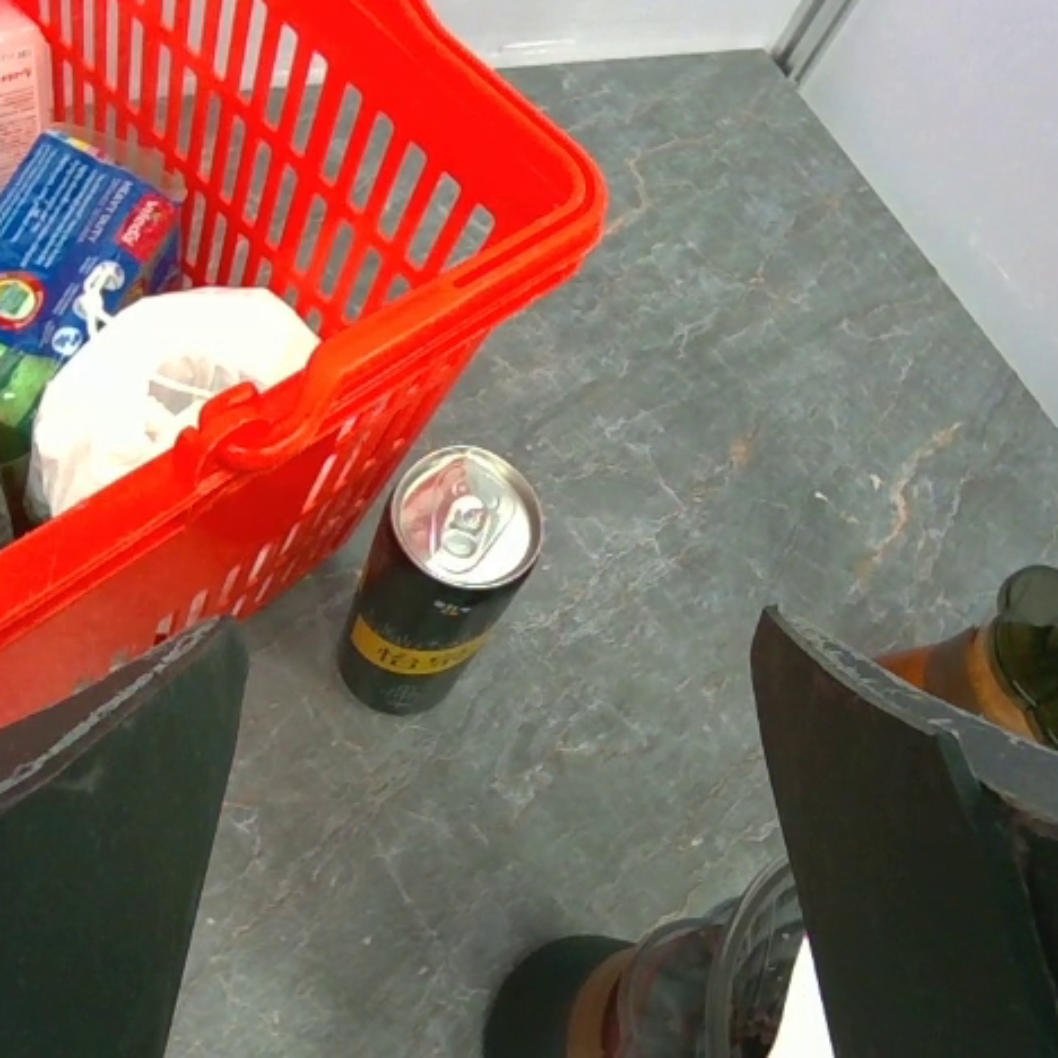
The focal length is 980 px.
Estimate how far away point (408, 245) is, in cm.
35.1
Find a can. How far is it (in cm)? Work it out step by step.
Location: (457, 532)
Edge pixels: (373, 543), (496, 621)
Size in pixels = √((496 − 373)² + (621 − 543)²) = 146 px
True size ≈ 5.1 cm
Distance from the camera = focal length × true size / size in pixels = 980 × 5.1 / 146 = 34.2 cm
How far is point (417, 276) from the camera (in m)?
0.354
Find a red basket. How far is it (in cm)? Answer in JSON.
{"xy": [292, 80], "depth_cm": 34.1}
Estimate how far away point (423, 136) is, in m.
0.319
